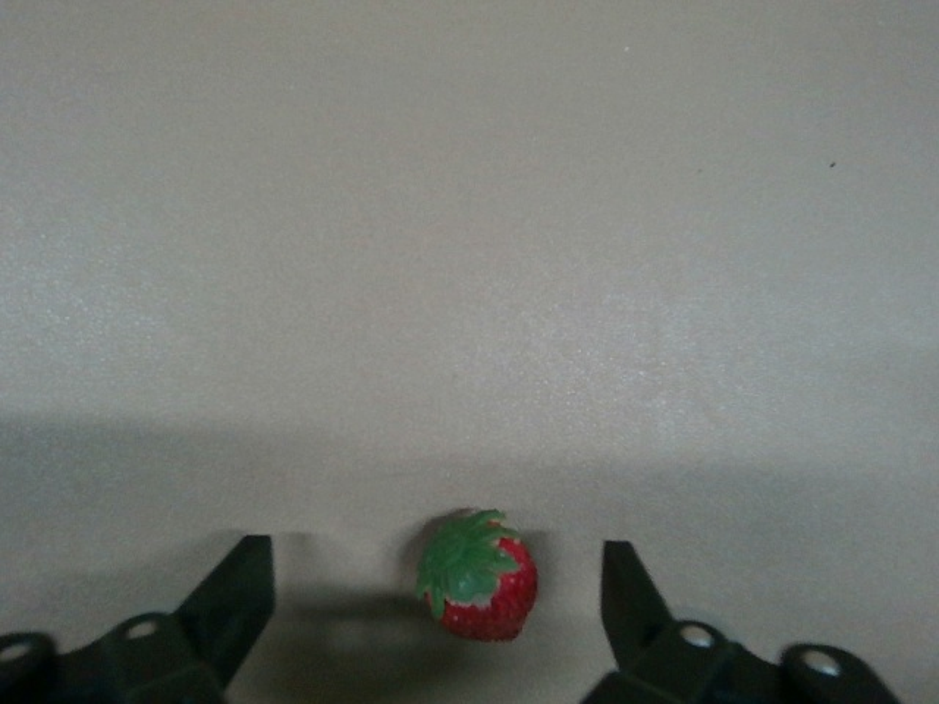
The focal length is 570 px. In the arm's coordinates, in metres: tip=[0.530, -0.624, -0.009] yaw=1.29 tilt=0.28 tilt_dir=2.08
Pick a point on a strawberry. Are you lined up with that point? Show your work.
Strawberry: at (477, 572)
Where the gripper would land: (438, 573)
Gap right in the image ≈ 0.006 m
Gap up in the image ≈ 0.006 m
Image right, in the arm's axes = (cos(yaw), sin(yaw)) = (cos(1.29), sin(1.29)) = (0.277, 0.961)
Image up, in the arm's axes = (-sin(yaw), cos(yaw)) = (-0.961, 0.277)
Move = gap right * image right + gap up * image up = 0.006 * (0.277, 0.961) + 0.006 * (-0.961, 0.277) = (-0.004, 0.007) m
Target = tip + move = (0.530, -0.624) + (-0.004, 0.007) = (0.526, -0.617) m
Length of the move = sqrt((-0.004)^2 + 0.007^2) = 0.008 m
Lined up (within 0.02 m)? 0.008 < 0.02, so yes
